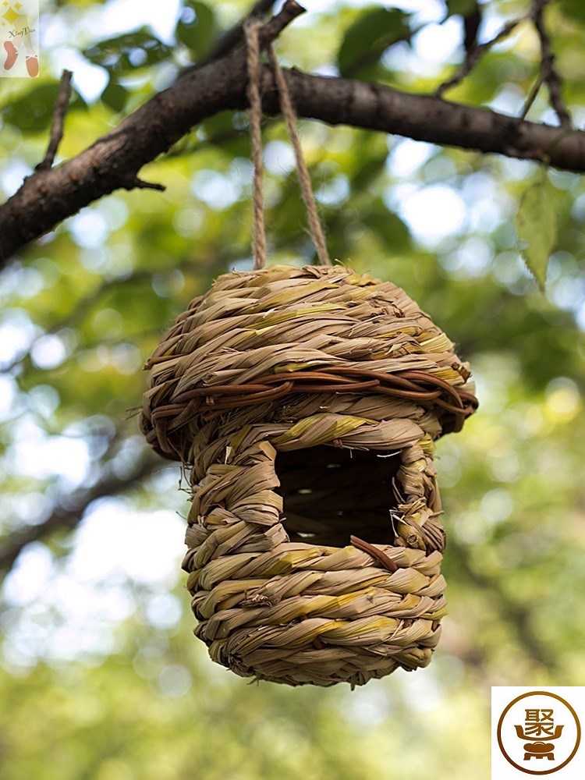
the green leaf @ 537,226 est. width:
1.6 cm
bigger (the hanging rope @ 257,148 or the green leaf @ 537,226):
the hanging rope
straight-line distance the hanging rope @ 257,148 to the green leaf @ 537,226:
11.3 cm
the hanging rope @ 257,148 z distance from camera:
44.3 cm
